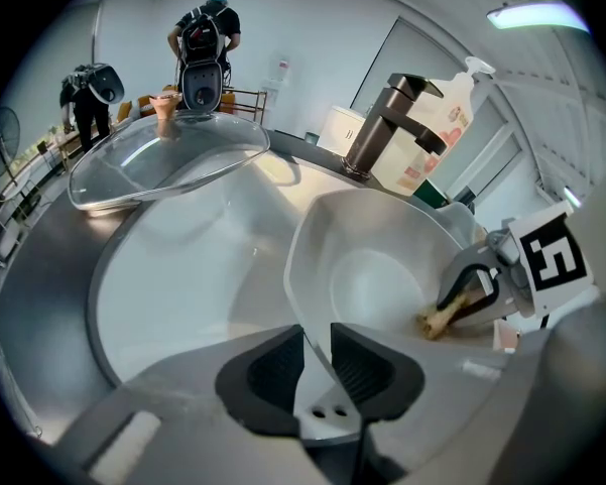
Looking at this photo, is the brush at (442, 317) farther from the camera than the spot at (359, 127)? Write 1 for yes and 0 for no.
0

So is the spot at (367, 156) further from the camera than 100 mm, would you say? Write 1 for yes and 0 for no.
1

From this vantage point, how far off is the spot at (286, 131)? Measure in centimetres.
The depth is 213 cm.

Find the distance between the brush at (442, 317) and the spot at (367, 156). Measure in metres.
roughly 0.26 m

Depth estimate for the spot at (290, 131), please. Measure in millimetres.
2119 mm from the camera.

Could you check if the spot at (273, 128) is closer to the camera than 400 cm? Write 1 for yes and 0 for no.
1

